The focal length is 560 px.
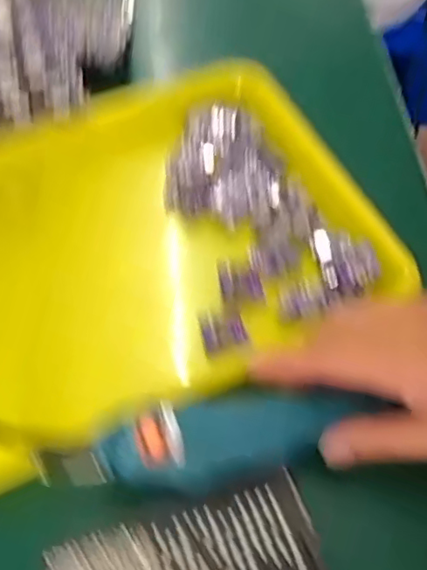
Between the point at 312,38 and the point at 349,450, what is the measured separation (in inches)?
23.50

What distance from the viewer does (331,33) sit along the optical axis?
743mm

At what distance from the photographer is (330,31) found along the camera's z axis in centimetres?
74.2

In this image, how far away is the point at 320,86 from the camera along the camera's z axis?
805mm

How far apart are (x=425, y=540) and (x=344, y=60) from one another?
0.611 meters

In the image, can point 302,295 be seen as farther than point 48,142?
No

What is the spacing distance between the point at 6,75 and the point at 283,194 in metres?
0.202

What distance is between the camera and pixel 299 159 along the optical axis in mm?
439

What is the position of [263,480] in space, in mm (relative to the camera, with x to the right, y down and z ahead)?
(27, 107, 291)

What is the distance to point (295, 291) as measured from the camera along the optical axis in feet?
1.237

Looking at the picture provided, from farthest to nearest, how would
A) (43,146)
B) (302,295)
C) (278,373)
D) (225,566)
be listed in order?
(43,146) → (302,295) → (278,373) → (225,566)

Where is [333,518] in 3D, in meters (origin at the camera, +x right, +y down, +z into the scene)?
(0.075, 0.146, 0.329)

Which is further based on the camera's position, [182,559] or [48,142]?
[48,142]

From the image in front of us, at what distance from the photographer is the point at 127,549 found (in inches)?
10.53

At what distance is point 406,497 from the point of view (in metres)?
0.332

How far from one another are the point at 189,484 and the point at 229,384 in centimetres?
6.1

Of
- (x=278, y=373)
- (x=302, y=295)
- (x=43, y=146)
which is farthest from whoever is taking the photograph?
(x=43, y=146)

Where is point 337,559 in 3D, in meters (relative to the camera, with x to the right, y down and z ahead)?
(0.075, 0.166, 0.314)

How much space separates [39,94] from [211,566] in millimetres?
337

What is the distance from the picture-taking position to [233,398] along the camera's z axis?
0.313m

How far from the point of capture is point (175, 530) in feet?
0.907

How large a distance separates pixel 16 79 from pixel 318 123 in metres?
0.522
